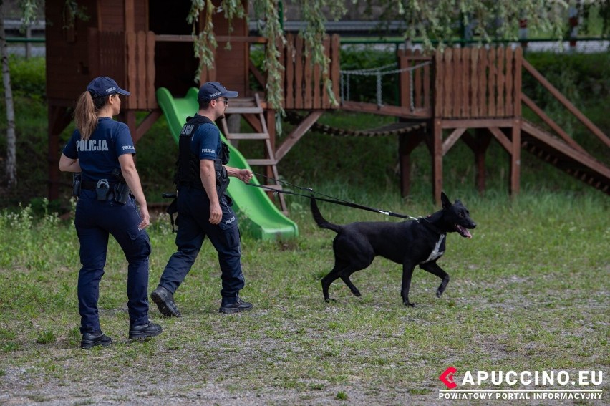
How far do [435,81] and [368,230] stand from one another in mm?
13406

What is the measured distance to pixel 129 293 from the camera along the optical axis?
1362 cm

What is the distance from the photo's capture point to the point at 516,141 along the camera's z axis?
3094 cm

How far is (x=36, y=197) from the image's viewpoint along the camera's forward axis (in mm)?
32469

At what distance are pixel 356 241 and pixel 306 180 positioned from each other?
1819 centimetres

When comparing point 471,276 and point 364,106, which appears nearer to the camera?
point 471,276

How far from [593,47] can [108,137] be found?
112ft

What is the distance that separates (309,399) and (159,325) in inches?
141

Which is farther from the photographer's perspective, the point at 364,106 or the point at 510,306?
the point at 364,106

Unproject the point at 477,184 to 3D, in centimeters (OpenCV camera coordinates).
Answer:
(294, -32, 3278)

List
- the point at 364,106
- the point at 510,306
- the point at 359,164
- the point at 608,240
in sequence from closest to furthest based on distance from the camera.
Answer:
the point at 510,306
the point at 608,240
the point at 364,106
the point at 359,164

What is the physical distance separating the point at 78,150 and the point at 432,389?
3169 millimetres

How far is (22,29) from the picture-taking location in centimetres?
2711

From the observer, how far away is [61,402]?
10.9m

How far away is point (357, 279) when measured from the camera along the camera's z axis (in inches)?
765

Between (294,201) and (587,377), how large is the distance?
17547 millimetres

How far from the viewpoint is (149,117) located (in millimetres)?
26844

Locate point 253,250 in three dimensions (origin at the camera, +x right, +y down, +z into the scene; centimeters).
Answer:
(-58, 55, 2198)

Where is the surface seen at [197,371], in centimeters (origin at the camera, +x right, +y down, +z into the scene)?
(-68, 107, 1220)

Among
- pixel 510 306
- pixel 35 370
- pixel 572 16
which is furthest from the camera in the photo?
pixel 572 16

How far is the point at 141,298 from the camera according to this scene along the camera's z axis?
1361cm

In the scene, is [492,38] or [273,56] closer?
[273,56]

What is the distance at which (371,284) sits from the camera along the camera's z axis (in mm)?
18906
